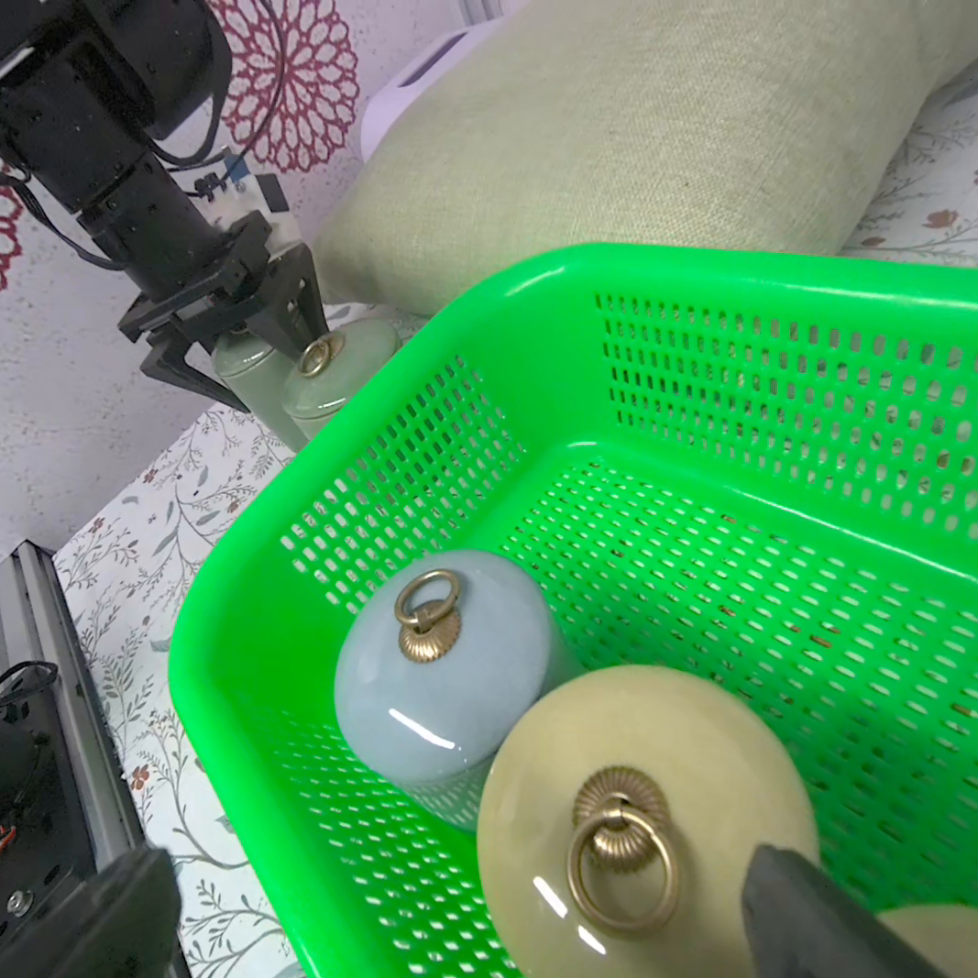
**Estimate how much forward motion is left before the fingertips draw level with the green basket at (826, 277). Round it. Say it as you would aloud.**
Seventeen centimetres

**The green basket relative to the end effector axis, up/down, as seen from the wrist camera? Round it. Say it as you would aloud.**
Up by seven centimetres

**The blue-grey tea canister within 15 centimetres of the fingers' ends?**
Yes

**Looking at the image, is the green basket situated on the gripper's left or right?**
Right

